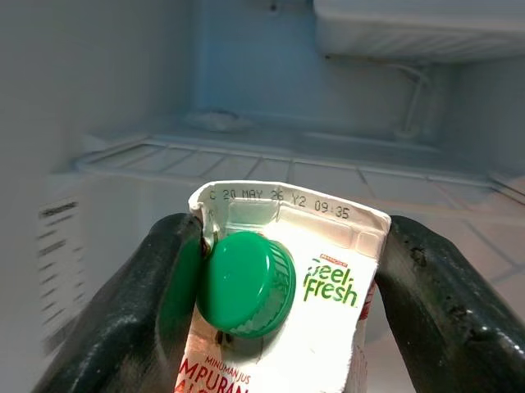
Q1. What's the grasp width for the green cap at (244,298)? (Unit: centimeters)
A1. 2.4 centimeters, roughly.

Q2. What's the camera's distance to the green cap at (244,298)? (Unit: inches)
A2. I'd say 3.2 inches.

